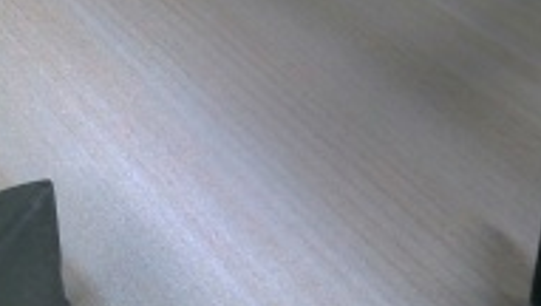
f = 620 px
1. How far away does point (233, 12) sit from the point where this was shot, in cm? Format: JSON
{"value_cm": 13.5}
2. What depth would a depth sensor at the camera report for point (185, 18), in cm? Format: JSON
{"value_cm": 13.4}
3. If I'm looking through this camera, how far away is point (264, 165), in cm? Format: JSON
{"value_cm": 11.6}
